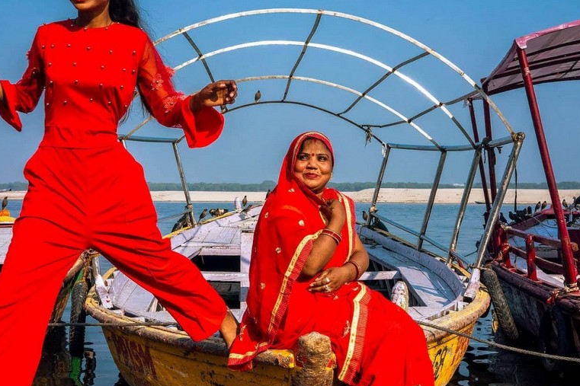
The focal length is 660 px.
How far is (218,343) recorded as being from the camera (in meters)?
3.64

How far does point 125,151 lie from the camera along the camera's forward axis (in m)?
2.73

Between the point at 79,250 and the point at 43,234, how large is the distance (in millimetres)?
157

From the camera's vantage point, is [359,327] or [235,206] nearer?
[359,327]

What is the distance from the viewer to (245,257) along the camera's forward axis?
19.4ft

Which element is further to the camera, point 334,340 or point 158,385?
point 158,385

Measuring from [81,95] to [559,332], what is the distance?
514 centimetres

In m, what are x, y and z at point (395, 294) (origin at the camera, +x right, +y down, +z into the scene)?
(0.78, 0.75, 4.85)

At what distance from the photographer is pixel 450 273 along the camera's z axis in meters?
5.92

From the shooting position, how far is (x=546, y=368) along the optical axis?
6325 millimetres

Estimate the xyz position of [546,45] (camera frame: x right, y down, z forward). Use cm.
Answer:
(250, -144, 644)

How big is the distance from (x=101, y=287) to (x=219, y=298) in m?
2.74

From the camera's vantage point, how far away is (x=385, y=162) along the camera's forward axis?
29.4 ft

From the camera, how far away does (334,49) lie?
6358 mm

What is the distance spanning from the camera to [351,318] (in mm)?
3080

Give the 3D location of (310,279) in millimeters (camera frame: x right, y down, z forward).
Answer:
(94, 393, 3018)

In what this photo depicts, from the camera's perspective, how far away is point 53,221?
261 cm

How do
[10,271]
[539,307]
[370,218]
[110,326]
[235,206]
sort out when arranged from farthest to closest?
[235,206] → [370,218] → [539,307] → [110,326] → [10,271]

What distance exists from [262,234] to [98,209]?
80 cm

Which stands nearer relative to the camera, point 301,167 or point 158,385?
point 301,167

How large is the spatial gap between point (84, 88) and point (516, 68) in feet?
18.5

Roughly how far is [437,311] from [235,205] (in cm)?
853

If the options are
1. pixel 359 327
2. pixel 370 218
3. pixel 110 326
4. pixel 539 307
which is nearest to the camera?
pixel 359 327
